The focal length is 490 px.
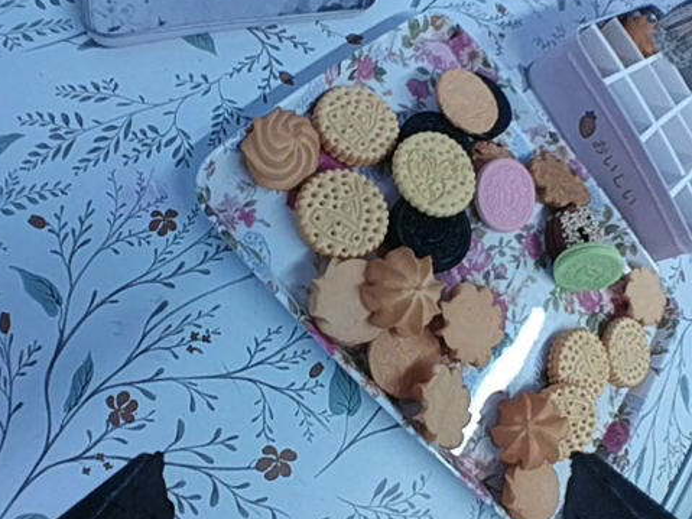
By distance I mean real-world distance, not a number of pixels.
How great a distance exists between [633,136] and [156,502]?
0.32 metres

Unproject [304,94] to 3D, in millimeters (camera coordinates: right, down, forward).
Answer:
(-22, -86, 249)

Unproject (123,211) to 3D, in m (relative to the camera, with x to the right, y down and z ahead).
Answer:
(-0.107, -0.022, 0.220)

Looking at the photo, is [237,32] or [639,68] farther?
[639,68]

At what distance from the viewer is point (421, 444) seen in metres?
0.24

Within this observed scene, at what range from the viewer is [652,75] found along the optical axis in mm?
317

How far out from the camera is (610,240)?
31.8 centimetres

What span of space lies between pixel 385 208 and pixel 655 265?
0.24 meters

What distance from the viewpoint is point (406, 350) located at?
238mm

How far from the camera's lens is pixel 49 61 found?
0.22 meters

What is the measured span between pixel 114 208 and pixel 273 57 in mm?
124

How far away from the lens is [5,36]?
213 mm

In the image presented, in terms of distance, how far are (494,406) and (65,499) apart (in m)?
0.23

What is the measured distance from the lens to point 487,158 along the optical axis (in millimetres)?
282

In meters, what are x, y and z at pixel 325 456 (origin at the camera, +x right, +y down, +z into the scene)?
(-0.010, 0.095, 0.227)

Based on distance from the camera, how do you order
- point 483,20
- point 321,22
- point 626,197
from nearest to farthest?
point 321,22, point 626,197, point 483,20

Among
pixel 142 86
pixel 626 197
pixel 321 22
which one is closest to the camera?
pixel 142 86

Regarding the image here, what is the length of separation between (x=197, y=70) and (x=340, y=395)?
18.7cm

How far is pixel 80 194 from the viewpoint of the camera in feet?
0.70

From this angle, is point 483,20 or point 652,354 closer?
point 652,354

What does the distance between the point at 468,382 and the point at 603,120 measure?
0.647 ft

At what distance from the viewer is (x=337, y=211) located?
0.24 meters

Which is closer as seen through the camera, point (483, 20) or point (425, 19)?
point (425, 19)
